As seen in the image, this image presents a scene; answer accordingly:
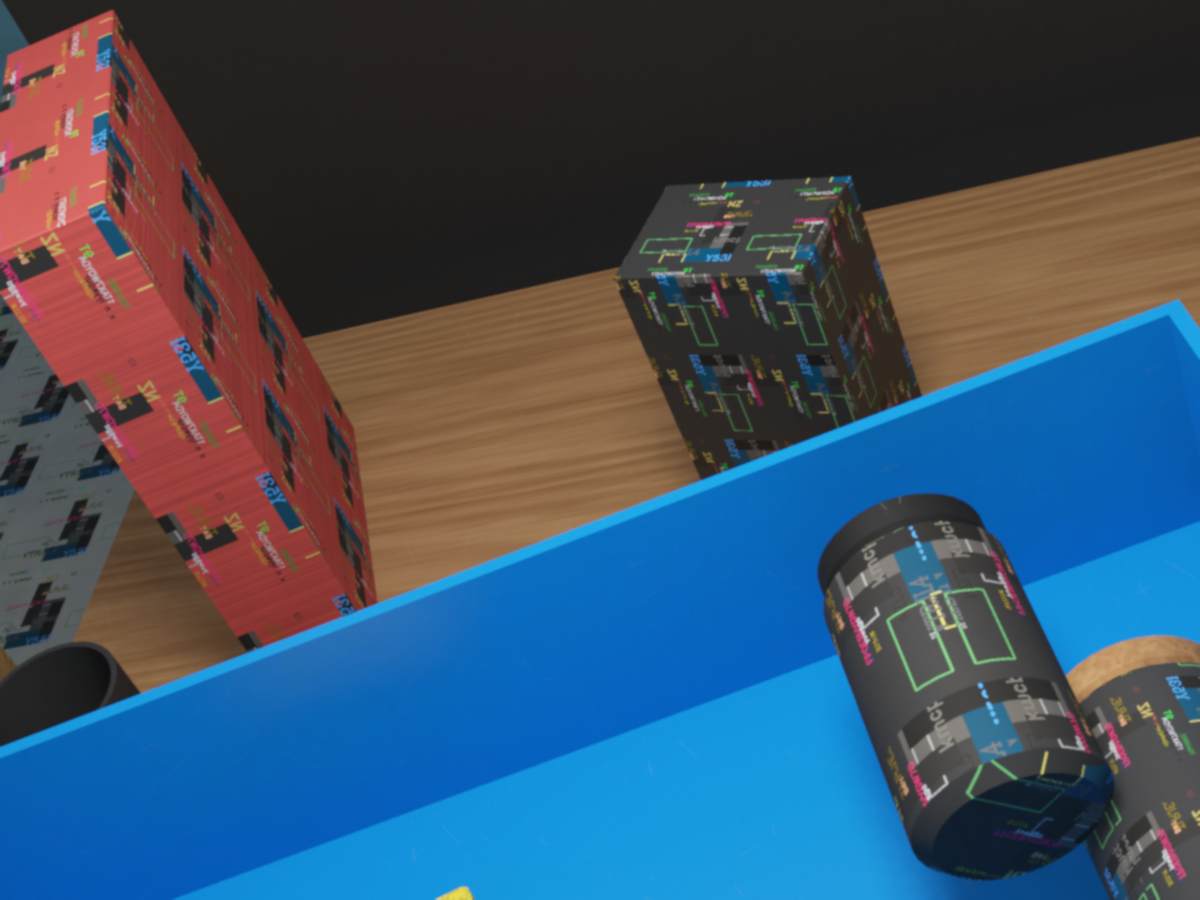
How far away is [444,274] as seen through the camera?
126.4cm

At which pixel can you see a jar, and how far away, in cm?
[960,691], 67.4 cm

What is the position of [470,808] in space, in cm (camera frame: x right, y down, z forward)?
(-5.9, 16.2, 88.6)

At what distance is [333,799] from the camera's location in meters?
0.885

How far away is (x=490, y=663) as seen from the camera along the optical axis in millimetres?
849

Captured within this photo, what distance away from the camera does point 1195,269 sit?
0.989 meters

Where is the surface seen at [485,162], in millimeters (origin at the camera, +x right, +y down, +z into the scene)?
(-70, -176, 1201)

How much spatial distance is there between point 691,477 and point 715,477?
19.4 cm

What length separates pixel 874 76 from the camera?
1.131 m

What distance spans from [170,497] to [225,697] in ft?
0.372

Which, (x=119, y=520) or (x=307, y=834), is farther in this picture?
(x=119, y=520)

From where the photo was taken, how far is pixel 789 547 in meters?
0.834

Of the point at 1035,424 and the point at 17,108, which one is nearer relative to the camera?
the point at 1035,424

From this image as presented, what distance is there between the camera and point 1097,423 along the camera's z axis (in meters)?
0.818

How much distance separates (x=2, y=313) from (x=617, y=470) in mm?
2250

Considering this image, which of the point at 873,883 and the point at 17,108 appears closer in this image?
the point at 873,883

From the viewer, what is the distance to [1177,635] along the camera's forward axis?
81.9 centimetres

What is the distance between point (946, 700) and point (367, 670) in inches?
10.85
